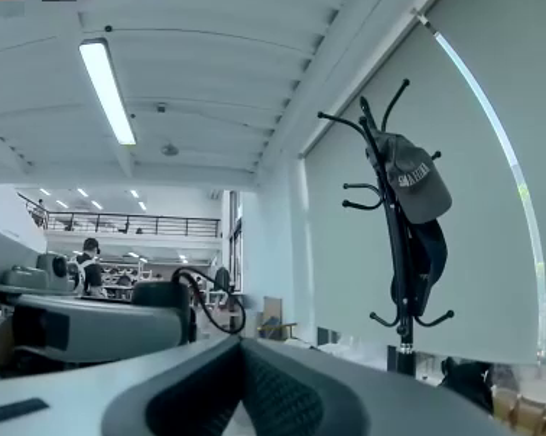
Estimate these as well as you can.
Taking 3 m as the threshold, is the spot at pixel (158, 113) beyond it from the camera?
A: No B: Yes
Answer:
A: No
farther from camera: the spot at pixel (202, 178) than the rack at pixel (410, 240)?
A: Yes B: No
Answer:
A: Yes
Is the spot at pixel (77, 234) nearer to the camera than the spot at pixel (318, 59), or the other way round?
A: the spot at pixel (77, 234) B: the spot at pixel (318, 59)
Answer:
B: the spot at pixel (318, 59)
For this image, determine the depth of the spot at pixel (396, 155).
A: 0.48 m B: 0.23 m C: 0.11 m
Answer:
A: 0.48 m
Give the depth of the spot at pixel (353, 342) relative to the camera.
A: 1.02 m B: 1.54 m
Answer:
B: 1.54 m
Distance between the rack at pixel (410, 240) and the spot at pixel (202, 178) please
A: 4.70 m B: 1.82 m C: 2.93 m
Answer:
C: 2.93 m
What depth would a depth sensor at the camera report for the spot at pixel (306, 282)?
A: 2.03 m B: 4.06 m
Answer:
A: 2.03 m
